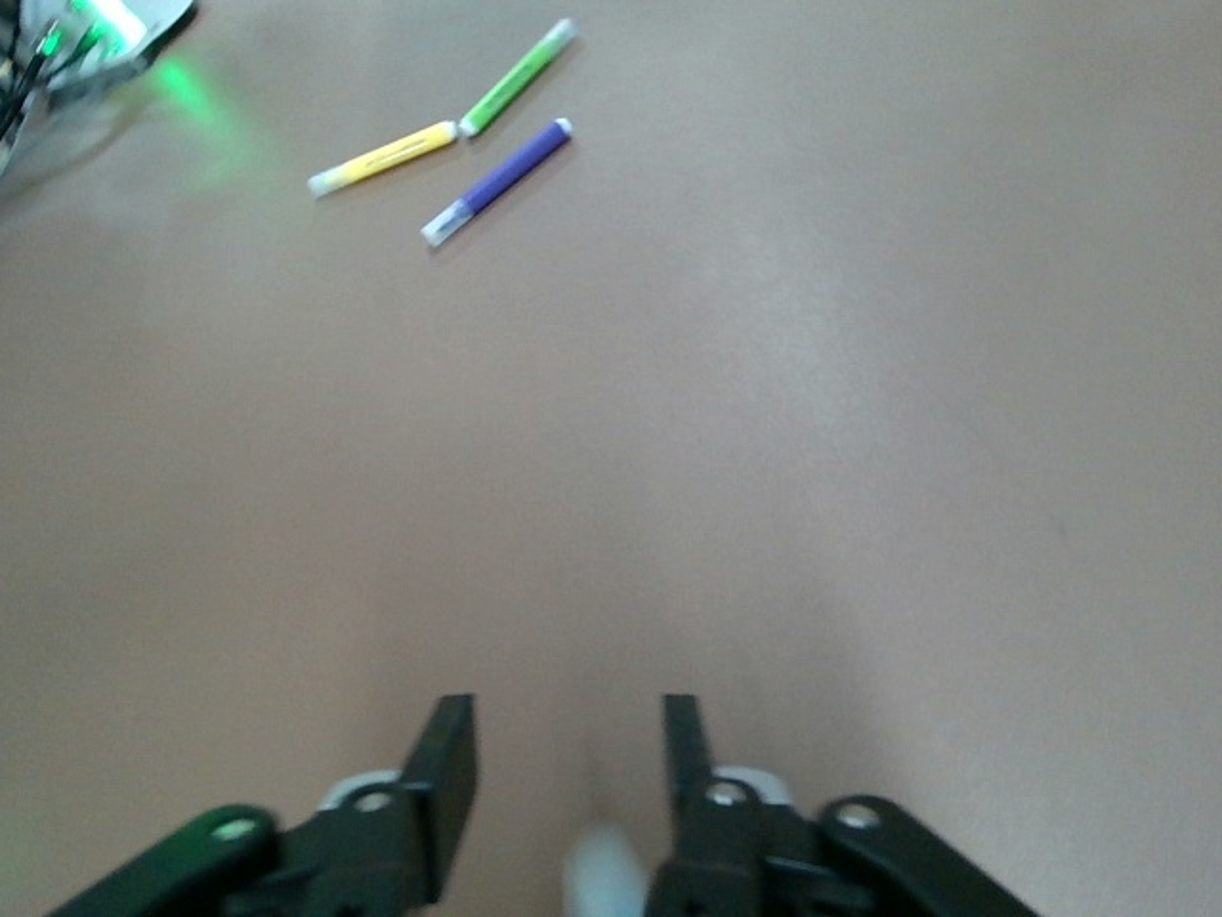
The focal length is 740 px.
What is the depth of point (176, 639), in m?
0.417
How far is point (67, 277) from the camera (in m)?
0.687
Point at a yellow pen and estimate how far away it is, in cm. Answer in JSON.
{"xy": [443, 132], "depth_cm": 58.2}
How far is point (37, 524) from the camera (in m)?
0.512
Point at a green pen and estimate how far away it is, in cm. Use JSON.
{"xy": [545, 52], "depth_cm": 59.3}
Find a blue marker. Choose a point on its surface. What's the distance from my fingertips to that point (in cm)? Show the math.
Where the fingertips would meet: at (566, 730), depth ≈ 16.4 cm
Blue marker: at (558, 132), depth ≈ 53.1 cm
Forward = object depth - fingertip depth = 53.1 - 16.4 = 36.7 cm
Right of the fingertips ≈ -3.0 cm
Down from the fingertips ≈ -29.7 cm
Total distance = √(forward² + right² + down²) = √(36.7² + (-3.0)² + (-29.7)²) = 47.3 cm
